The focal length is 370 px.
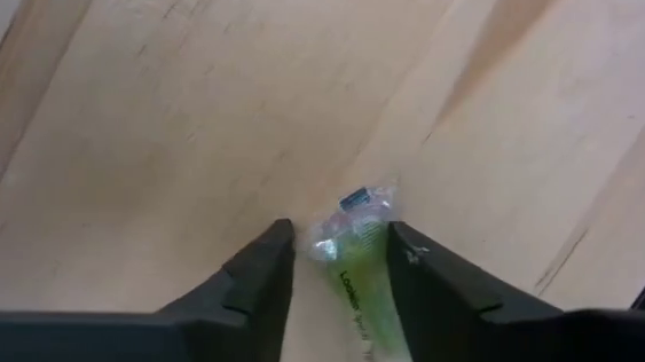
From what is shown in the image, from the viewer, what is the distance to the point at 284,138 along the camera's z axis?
9.4 centimetres

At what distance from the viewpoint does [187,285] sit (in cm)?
9.8

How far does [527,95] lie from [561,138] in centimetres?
2.0

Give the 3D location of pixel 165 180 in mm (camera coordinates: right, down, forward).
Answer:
(-39, 0, 90)

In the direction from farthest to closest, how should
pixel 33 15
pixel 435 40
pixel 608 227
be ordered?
pixel 608 227 > pixel 435 40 > pixel 33 15

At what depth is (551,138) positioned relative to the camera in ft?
0.378

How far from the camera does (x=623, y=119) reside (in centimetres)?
12.0

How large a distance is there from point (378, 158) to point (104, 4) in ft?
0.244

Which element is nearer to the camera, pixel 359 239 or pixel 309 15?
pixel 309 15

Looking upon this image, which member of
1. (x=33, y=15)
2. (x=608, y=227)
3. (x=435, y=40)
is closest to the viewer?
(x=33, y=15)

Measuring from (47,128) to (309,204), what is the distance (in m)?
0.065

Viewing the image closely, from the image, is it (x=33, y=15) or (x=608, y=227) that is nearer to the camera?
(x=33, y=15)

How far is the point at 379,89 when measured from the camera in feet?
0.319

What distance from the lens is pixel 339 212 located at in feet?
0.342

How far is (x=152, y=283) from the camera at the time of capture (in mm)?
95

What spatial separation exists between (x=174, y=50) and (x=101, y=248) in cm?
5.1

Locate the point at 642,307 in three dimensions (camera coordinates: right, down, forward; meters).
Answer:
(0.123, 0.049, 0.146)

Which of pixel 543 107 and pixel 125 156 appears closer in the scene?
pixel 125 156

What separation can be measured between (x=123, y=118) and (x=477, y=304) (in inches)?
3.26

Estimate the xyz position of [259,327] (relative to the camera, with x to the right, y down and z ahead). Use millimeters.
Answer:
(-10, 24, 61)

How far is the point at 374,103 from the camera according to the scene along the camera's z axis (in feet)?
0.321

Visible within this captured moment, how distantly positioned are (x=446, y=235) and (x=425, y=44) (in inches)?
2.24

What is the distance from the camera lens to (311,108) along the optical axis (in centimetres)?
9.4
